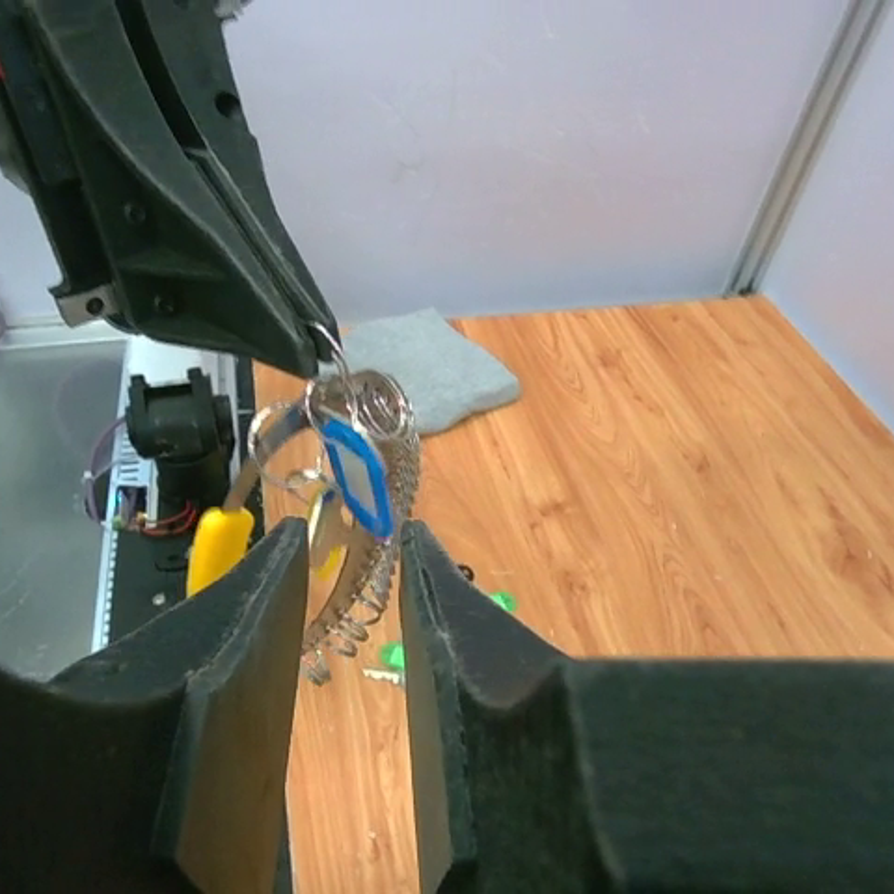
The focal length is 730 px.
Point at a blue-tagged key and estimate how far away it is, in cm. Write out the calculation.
Pixel: (358, 466)
Edges: (343, 421), (380, 538)
Span in the image = sqrt((380 - 343)**2 + (538 - 421)**2) = 123 px
Actual span ~ 3.4 cm
Distance from the camera = focal length * actual span / span in the image = 730 * 3.4 / 123 = 20.2 cm
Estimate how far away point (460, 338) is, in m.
0.880
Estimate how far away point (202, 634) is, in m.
0.086
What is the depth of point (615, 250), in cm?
97.9
